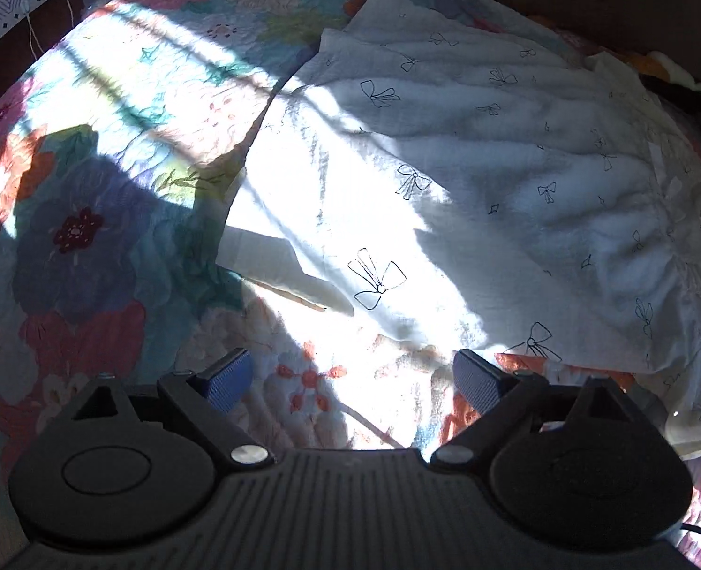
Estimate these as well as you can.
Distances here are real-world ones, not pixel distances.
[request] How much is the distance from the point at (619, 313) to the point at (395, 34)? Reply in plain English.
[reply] The straight-line distance between the point at (619, 313) and the point at (395, 34) is 40.4 cm.
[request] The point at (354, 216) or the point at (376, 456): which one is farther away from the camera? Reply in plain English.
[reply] When the point at (354, 216) and the point at (376, 456) are compared by camera distance, the farther is the point at (354, 216).
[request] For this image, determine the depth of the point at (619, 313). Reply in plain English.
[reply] The photo places the point at (619, 313) at a depth of 21.8 cm.
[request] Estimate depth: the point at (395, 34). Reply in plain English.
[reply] The camera sees the point at (395, 34) at a depth of 36.1 cm.
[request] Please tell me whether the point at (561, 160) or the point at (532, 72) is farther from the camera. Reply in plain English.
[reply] Ranking the point at (561, 160) and the point at (532, 72) by depth, the farther comes out as the point at (532, 72).
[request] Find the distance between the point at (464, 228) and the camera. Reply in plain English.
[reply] The z-distance from the camera to the point at (464, 228) is 23.0 cm.
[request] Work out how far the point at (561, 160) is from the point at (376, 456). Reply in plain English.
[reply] The actual distance between the point at (561, 160) and the point at (376, 456) is close to 32.5 cm.
